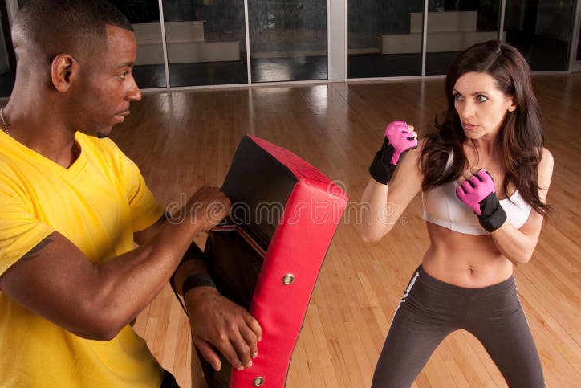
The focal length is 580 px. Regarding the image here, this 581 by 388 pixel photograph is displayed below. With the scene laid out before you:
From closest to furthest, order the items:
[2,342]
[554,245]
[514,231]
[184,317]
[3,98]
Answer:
1. [2,342]
2. [514,231]
3. [184,317]
4. [554,245]
5. [3,98]

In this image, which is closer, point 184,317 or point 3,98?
point 184,317

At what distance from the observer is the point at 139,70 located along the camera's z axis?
32.0 ft

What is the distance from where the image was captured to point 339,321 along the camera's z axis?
2.92m

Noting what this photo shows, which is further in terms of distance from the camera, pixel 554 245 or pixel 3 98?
pixel 3 98

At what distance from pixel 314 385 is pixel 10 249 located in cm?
184

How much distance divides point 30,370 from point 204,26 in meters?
8.71

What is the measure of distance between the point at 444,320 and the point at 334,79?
8.13m

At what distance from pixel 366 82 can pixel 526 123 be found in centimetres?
784

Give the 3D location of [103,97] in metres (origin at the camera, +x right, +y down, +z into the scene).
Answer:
(-0.33, -0.17, 1.04)

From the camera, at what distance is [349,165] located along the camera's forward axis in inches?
205

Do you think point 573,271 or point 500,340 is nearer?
point 500,340

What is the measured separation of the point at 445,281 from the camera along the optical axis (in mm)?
1793

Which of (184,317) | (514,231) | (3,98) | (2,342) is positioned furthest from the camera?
(3,98)

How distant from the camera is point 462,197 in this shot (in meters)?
1.64

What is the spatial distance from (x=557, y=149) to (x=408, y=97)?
9.15 feet

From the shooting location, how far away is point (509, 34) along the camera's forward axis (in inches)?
393

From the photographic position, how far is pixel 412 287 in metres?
1.86

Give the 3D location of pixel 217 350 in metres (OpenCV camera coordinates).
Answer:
(-0.13, 0.28, 1.02)

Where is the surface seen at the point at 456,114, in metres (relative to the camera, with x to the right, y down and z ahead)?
(0.52, -0.25, 1.84)

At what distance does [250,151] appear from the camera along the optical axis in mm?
1137

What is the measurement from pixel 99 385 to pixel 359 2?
29.5 feet

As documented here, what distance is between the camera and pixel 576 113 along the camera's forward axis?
6.95 meters
